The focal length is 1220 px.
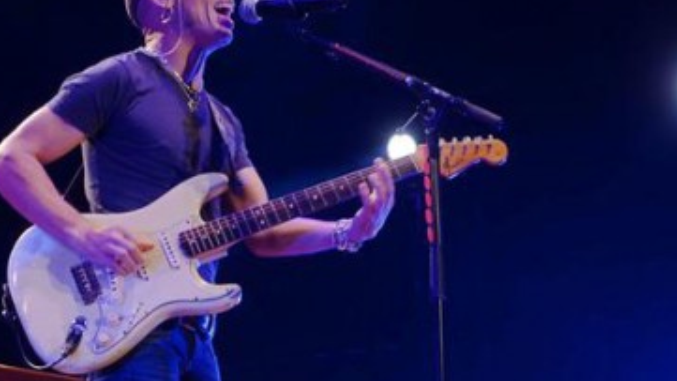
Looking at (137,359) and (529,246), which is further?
(529,246)

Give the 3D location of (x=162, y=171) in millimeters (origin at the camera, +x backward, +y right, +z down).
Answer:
(-3200, -460, -49)

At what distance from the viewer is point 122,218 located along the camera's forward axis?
3084mm

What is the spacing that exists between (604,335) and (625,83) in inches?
85.9

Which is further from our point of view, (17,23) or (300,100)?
(300,100)

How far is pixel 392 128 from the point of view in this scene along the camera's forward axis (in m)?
10.7

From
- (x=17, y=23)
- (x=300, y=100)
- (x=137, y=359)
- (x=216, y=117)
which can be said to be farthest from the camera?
(x=300, y=100)

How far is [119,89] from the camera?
3.19m

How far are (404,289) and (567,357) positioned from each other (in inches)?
59.9

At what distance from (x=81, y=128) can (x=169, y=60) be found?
1.41 feet

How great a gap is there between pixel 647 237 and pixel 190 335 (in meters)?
8.18

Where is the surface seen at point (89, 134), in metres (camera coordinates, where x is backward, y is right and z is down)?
(-3.15, -0.64, -0.14)

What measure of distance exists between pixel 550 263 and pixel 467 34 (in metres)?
2.25

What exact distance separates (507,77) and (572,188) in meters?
1.20

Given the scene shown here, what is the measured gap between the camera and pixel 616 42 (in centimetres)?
1025

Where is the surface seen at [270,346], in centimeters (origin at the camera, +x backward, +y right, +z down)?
(-1085, -60, 138)

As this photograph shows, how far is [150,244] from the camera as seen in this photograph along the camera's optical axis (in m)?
3.06

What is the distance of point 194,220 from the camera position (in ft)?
10.3

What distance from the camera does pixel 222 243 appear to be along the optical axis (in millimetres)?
3198

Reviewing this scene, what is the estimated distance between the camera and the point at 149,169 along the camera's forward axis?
3187mm

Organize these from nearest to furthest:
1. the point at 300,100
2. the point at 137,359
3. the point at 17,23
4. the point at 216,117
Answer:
the point at 137,359 → the point at 216,117 → the point at 17,23 → the point at 300,100

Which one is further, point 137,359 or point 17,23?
point 17,23

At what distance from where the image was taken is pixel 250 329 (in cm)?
1092
